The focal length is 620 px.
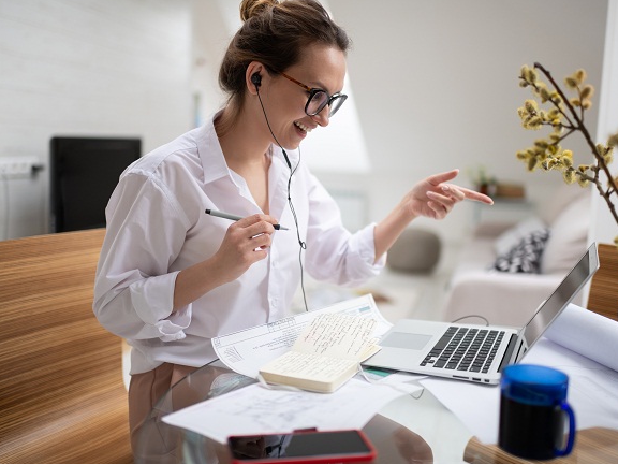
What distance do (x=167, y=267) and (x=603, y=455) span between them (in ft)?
2.92

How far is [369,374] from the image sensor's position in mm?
1020

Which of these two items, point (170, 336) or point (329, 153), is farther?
point (329, 153)

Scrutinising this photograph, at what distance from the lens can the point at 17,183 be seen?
315 centimetres

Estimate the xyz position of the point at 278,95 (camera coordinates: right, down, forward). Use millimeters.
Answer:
(-67, -301, 1367)

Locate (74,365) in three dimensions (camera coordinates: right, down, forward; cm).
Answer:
(-57, 32, 151)

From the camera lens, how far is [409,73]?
4.95 meters

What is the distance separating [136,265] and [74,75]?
249cm

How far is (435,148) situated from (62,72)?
11.0 feet

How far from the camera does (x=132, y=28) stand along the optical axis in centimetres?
383

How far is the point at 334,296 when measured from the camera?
4393mm

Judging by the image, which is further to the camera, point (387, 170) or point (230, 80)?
point (387, 170)

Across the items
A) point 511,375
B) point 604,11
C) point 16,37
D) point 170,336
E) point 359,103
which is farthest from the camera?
point 359,103

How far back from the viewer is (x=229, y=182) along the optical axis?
1417mm

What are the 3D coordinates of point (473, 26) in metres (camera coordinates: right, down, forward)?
(1.15, -1.44, 4.32)

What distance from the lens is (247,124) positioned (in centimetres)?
147

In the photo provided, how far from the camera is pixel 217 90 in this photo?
66.2 inches

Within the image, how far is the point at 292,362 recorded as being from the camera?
1.02 meters

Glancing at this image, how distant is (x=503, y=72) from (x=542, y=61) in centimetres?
31

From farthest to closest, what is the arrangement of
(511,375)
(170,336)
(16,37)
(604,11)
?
(604,11), (16,37), (170,336), (511,375)

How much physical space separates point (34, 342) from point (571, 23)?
3.92 meters

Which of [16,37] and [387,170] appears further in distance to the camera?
[387,170]

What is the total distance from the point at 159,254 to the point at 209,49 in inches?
200
